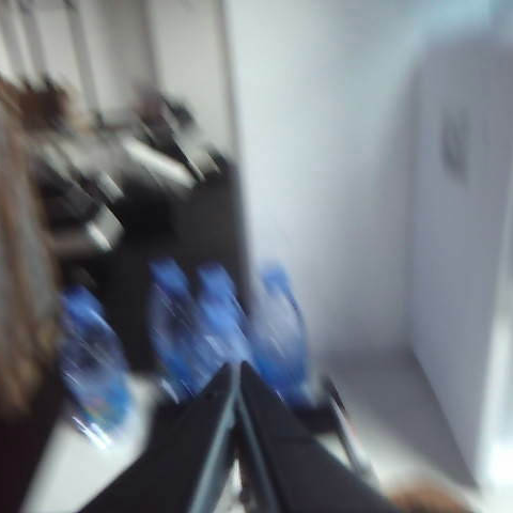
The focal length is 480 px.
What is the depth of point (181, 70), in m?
3.622
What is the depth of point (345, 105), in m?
0.561
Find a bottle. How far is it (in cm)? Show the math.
Location: (279, 330)
Endpoints: (250, 337), (304, 332)
Span in the image = sqrt((304 - 250)^2 + (337 - 332)^2) = 54 px
Real span ≈ 7.1 cm
Distance from the camera = focal length * real span / span in the image = 480 * 7.1 / 54 = 63.1 cm
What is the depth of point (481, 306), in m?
0.432
